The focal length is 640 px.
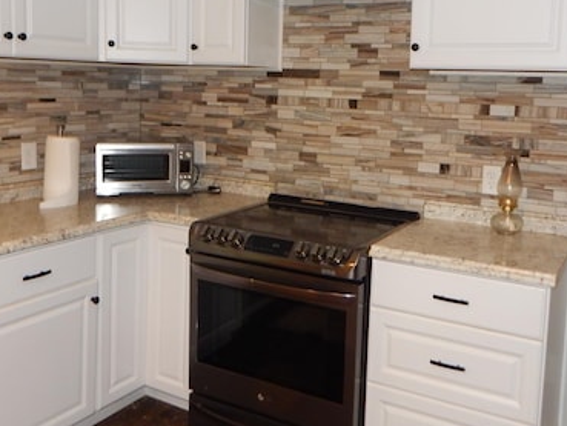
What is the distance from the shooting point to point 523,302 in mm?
2024

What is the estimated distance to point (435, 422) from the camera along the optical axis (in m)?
2.23

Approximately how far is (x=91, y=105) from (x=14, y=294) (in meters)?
1.23

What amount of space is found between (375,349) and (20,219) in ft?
4.67

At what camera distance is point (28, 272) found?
2.25 meters

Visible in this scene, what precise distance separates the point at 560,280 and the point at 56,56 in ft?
6.77

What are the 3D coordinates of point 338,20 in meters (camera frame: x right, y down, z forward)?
(0.24, -0.85, 2.77)

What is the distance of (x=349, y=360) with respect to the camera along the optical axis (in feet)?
7.45

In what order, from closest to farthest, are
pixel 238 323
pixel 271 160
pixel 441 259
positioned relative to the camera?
1. pixel 441 259
2. pixel 238 323
3. pixel 271 160

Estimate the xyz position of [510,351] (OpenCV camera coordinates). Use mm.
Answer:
(721, 435, 2070)

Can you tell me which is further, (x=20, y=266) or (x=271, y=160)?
(x=271, y=160)

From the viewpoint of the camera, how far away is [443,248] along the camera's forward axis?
2215 millimetres

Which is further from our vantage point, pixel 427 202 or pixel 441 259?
pixel 427 202

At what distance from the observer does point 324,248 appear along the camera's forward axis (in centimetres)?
224

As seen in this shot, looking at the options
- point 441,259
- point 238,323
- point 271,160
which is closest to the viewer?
point 441,259

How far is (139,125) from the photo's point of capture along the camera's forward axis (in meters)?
3.43

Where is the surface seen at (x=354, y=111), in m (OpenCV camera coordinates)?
(0.31, -0.45, 2.82)

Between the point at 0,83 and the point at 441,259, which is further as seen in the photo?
the point at 0,83

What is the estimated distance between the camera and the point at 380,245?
7.31 feet

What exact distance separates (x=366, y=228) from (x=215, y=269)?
61 cm

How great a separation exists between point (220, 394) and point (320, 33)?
1.59m

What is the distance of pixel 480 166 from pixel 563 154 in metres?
0.32

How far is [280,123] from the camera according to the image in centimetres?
302
